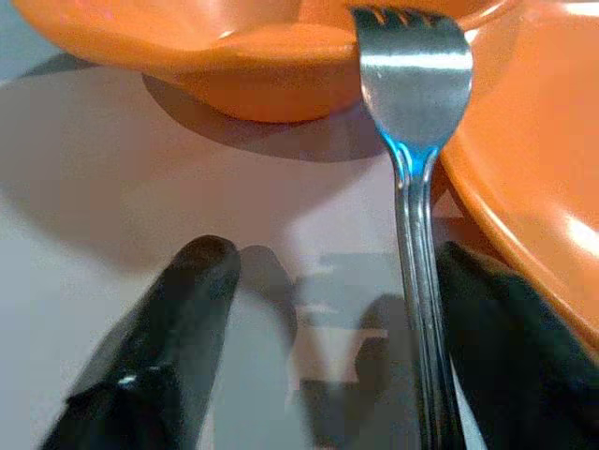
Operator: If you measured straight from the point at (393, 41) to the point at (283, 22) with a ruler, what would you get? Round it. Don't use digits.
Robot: thirteen centimetres
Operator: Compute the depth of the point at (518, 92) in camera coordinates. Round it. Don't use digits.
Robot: fifteen centimetres
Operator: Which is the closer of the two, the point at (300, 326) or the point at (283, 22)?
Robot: the point at (300, 326)
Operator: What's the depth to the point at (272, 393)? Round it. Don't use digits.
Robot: nine centimetres
